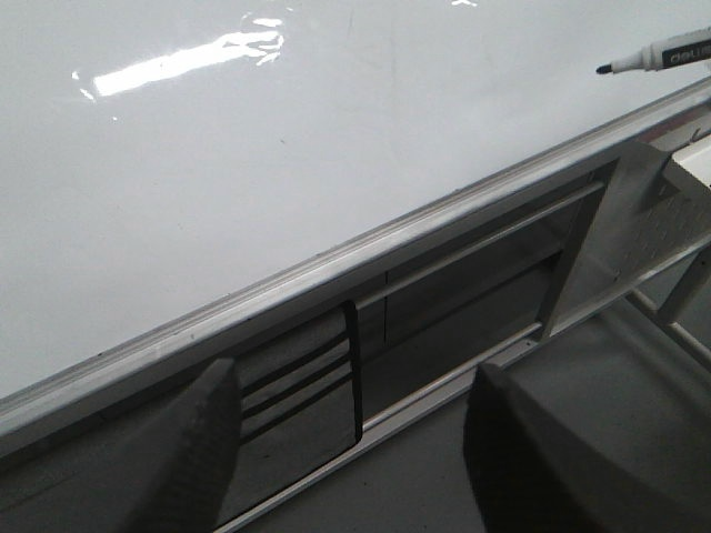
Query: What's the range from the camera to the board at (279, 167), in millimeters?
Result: 326 millimeters
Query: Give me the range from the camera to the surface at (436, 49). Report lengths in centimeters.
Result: 35.3 centimeters
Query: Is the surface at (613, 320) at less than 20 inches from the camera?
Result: No
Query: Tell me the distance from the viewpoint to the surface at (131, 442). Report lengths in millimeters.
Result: 79 millimeters
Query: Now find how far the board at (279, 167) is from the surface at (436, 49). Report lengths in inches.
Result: 5.0 inches
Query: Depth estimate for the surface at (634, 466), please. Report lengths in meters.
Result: 1.050 meters
